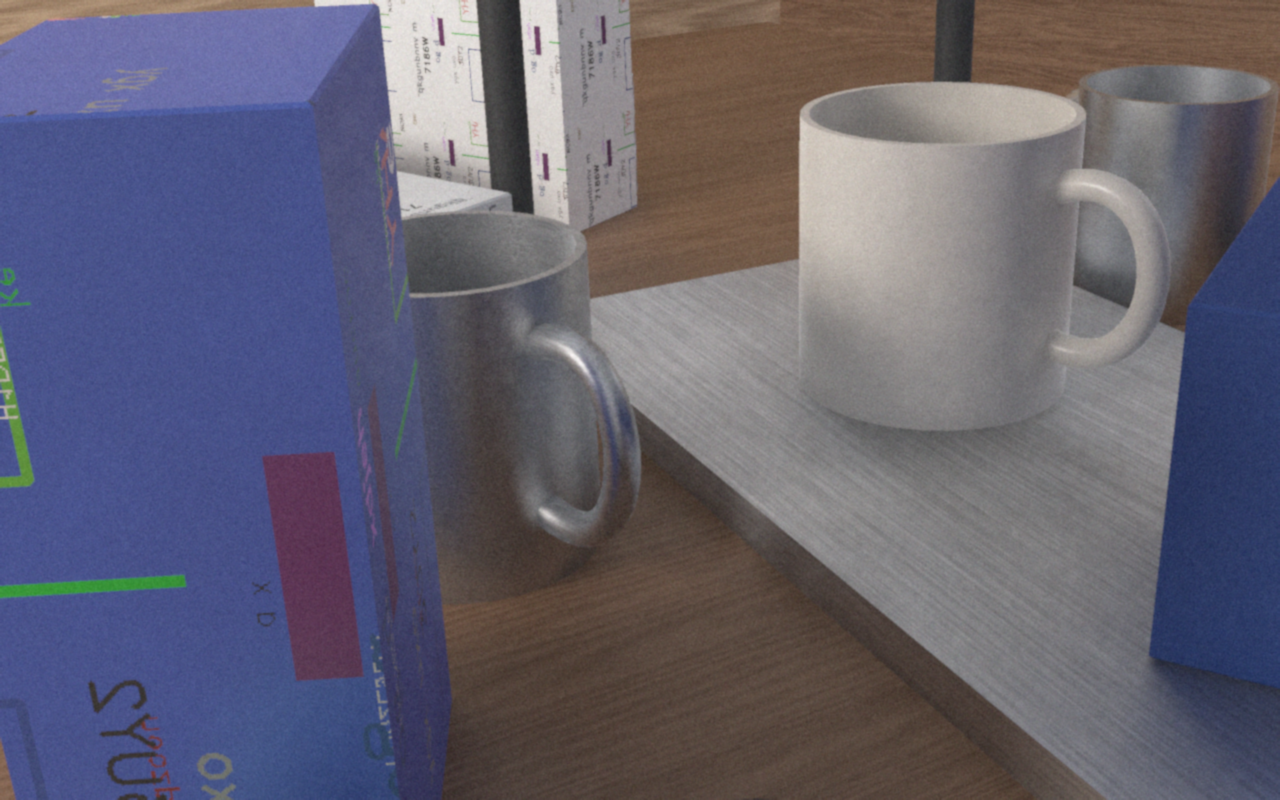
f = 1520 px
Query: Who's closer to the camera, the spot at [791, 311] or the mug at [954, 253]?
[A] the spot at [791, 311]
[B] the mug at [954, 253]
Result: B
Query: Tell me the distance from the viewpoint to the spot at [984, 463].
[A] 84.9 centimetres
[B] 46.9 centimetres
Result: B
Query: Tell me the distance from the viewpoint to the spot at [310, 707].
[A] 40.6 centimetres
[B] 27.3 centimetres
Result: B
